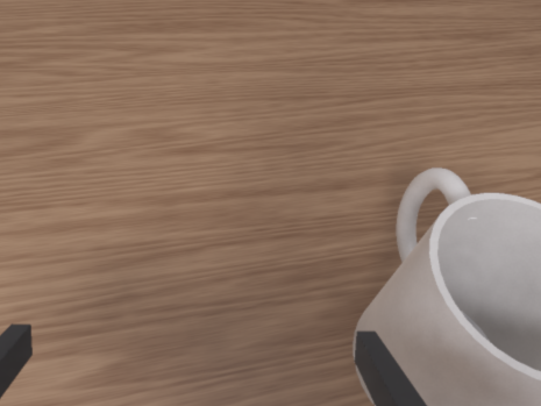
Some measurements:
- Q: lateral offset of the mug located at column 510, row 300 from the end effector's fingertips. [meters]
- It comes to 0.145 meters to the right.
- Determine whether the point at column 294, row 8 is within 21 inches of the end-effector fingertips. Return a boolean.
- true
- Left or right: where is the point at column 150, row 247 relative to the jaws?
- The answer is left.
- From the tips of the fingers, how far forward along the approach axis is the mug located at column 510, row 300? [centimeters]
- That'd be 8.9 centimeters.
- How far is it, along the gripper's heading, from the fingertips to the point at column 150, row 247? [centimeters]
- About 12.8 centimeters, forward only.
